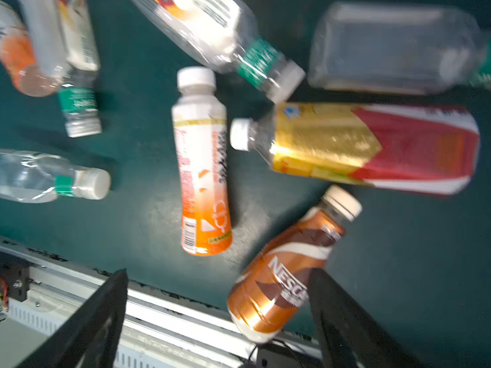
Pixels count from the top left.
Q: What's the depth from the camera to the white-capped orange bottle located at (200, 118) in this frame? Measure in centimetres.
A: 22.3 cm
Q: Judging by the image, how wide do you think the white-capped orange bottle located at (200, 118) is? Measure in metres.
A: 0.050 m
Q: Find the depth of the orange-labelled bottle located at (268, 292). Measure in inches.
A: 8.4 in
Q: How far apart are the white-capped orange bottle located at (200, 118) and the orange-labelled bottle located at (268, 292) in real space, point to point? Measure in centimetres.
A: 17.2 cm
